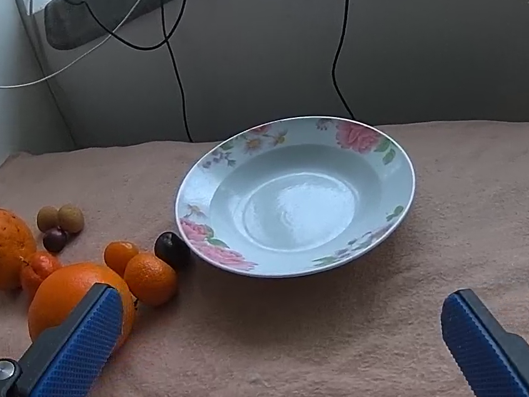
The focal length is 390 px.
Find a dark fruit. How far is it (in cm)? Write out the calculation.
Location: (172, 250)
Endpoints: (157, 238), (189, 262)
Apparent size = sqrt((189 - 157)^2 + (262 - 238)^2) = 40 px
Real size: about 2.9 cm
Distance from the camera = focal length * real size / apparent size = 390 * 2.9 / 40 = 28.3 cm
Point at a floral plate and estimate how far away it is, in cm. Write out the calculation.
Location: (215, 192)
Endpoints: (175, 217), (414, 177)
Apparent size = sqrt((414 - 175)^2 + (217 - 177)^2) = 242 px
Real size: about 17.4 cm
Distance from the camera = focal length * real size / apparent size = 390 * 17.4 / 242 = 28.0 cm
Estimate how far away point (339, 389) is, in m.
0.180
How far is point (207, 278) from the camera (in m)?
0.264
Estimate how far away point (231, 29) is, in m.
0.471
